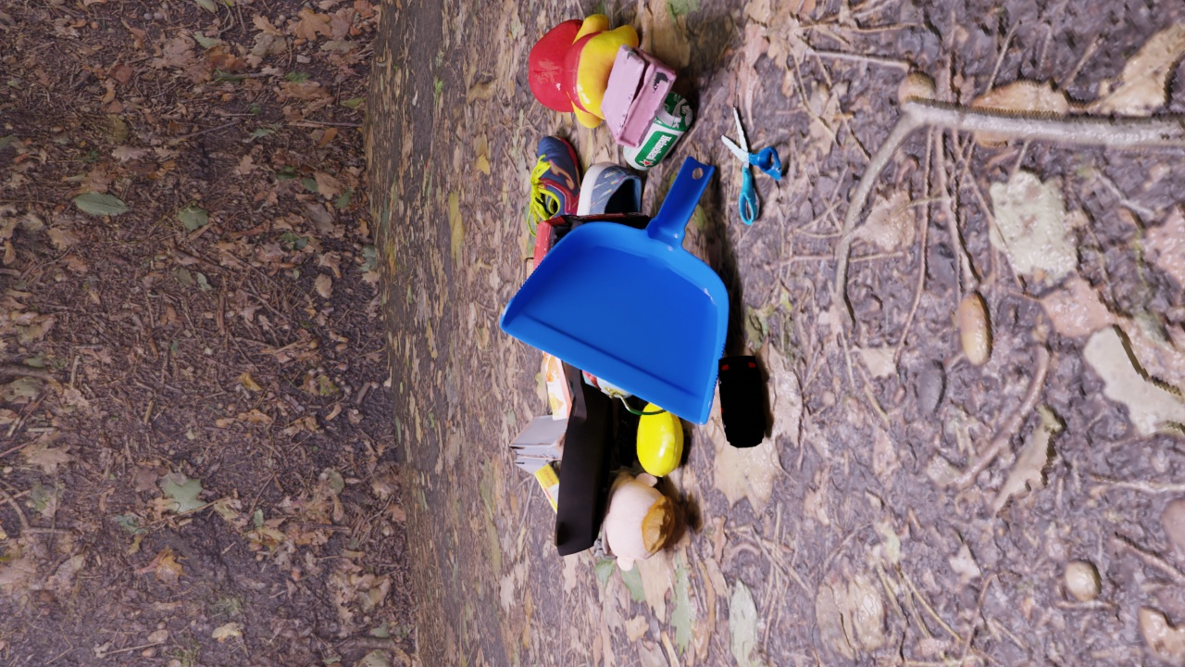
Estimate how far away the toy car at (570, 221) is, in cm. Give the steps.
Edges: (532, 259), (649, 216)
Physical span parallel to the image plane ≈ 14.8 cm
Span in the image = sqrt((649 - 532)^2 + (259 - 216)^2) = 125 px
Focal length ≈ 850 px
Depth = focal length * physical span / span in the image = 850 * 14.8 / 125 = 100.6 cm
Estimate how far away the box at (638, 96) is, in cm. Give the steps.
Edges: (658, 59), (616, 143)
Physical span parallel to the image plane ≈ 10.6 cm
Span in the image = sqrt((658 - 616)^2 + (143 - 59)^2) = 94 px
Depth = focal length * physical span / span in the image = 850 * 10.6 / 94 = 95.9 cm
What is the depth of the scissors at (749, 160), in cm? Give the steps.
Edges: (732, 108), (757, 218)
Physical span parallel to the image plane ≈ 11.2 cm
Span in the image = sqrt((757 - 732)^2 + (218 - 108)^2) = 113 px
Depth = focal length * physical span / span in the image = 850 * 11.2 / 113 = 84.2 cm
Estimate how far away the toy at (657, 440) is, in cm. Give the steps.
Edges: (657, 406), (657, 476)
Physical span parallel to the image plane ≈ 8.5 cm
Span in the image = 476 - 406 = 70 px
Depth = focal length * physical span / span in the image = 850 * 8.5 / 70 = 103.2 cm
